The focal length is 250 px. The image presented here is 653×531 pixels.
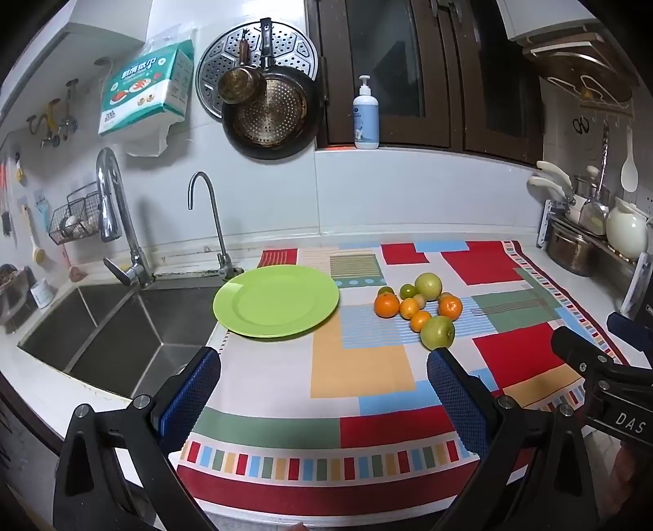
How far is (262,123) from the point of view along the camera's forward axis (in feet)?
1.471

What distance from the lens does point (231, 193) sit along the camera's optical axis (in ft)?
1.861

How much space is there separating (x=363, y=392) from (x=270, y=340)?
0.512 feet

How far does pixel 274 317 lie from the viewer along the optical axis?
1.318ft

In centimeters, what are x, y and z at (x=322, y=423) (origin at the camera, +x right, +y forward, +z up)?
(-0.2, 24.0, -15.8)

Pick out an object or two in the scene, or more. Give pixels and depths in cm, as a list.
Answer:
- steel sink (118, 322): 46.6 cm

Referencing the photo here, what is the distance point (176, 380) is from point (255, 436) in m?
0.202

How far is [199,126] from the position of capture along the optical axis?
0.474 m

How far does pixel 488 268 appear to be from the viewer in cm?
50.5

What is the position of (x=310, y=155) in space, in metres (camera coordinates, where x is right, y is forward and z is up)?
(-0.030, 0.526, 0.280)

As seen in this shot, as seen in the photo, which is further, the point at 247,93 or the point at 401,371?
the point at 247,93

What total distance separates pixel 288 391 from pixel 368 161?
503mm

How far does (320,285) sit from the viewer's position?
464mm

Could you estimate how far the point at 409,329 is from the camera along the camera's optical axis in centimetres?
36.4

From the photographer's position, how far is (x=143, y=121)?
36.1cm

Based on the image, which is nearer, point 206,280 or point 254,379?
point 254,379

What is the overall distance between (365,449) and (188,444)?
0.188 m

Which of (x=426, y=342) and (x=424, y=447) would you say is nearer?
(x=424, y=447)
